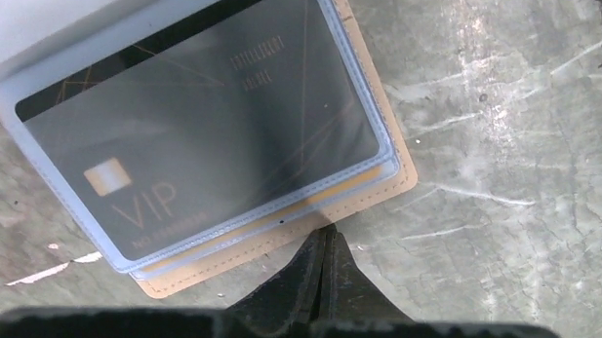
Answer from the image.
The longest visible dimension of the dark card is 83 millimetres.
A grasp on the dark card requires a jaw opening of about 53 millimetres.
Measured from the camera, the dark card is 114 millimetres away.
